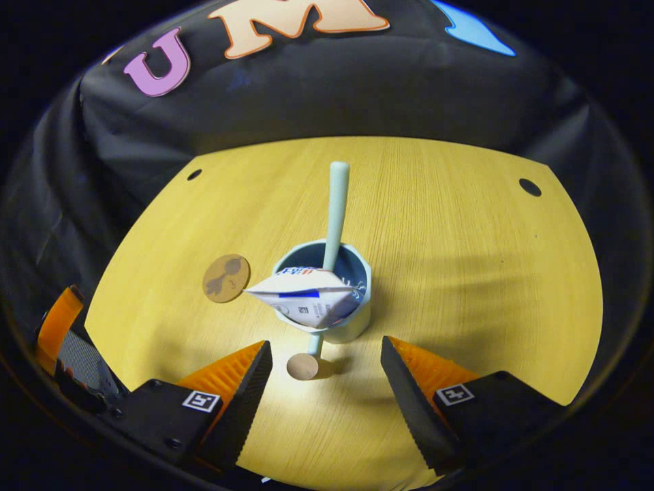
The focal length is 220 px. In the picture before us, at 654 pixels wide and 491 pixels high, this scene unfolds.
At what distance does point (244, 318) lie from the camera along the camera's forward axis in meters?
0.251

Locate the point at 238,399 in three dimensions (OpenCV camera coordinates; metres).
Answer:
(-0.040, 0.078, 0.069)

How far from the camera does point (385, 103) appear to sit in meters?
0.382

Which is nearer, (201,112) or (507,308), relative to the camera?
(507,308)

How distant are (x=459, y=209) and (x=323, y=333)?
281 millimetres

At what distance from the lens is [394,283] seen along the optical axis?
0.792ft

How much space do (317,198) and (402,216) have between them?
144mm

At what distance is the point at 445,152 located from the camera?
0.379 m

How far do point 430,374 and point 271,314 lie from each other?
0.204 metres

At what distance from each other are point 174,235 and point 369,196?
1.310ft

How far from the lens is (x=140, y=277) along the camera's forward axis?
33.1 centimetres

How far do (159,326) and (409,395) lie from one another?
37.2 centimetres

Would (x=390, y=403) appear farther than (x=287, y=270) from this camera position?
Yes

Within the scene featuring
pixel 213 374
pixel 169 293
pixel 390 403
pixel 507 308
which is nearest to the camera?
pixel 213 374

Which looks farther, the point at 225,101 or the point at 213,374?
the point at 225,101

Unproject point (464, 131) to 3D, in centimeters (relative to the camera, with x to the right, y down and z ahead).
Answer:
(33.0, -31.2, 38.0)

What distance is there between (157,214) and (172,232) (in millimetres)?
159

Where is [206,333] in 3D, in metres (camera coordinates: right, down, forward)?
(-0.164, 0.135, 0.244)

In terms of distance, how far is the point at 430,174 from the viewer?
343 millimetres

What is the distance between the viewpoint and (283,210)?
0.356 meters

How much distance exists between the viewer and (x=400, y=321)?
213mm

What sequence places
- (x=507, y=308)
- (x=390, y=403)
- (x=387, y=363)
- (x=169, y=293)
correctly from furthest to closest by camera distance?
(x=169, y=293)
(x=507, y=308)
(x=390, y=403)
(x=387, y=363)

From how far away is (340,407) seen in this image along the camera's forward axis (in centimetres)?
16.6
